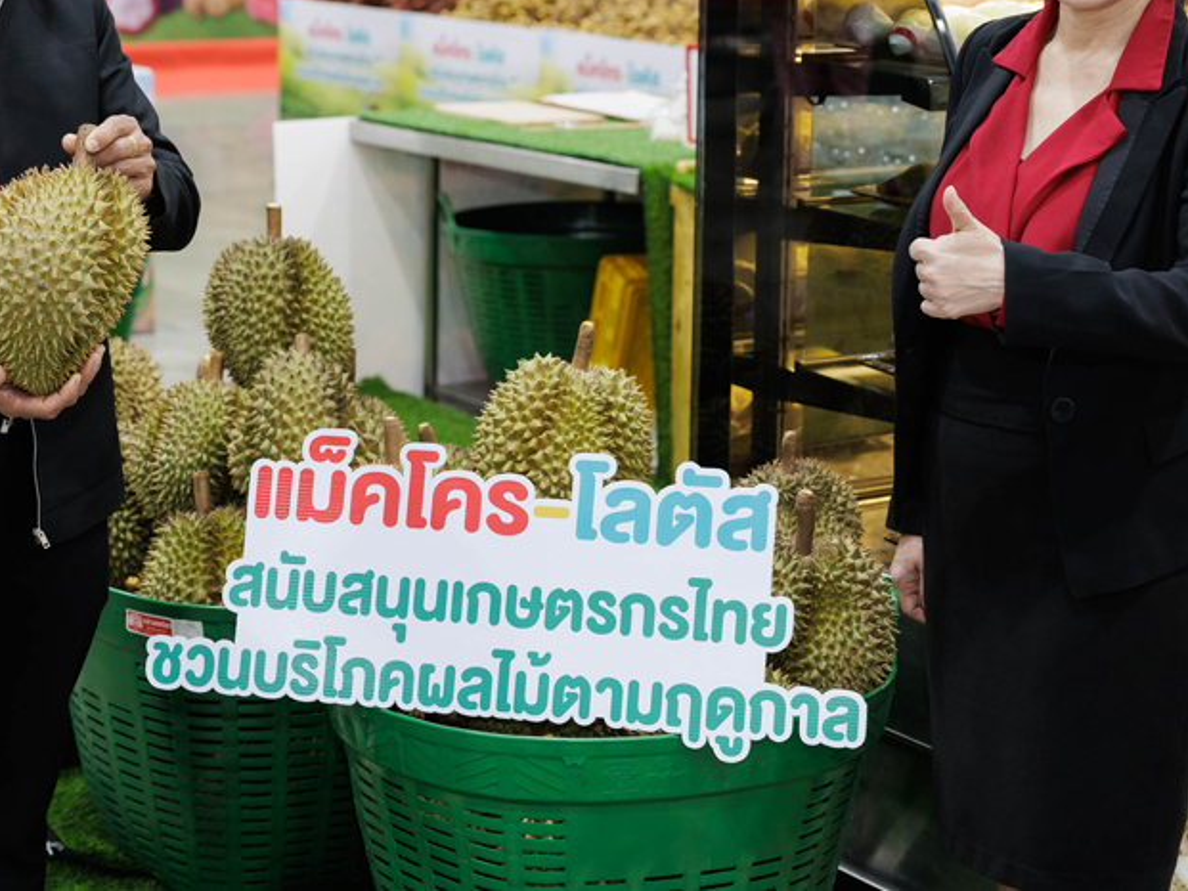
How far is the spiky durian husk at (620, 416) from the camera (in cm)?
225.4
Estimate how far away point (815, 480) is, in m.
2.58
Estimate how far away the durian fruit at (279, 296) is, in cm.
294.3
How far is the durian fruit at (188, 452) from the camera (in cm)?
270.3
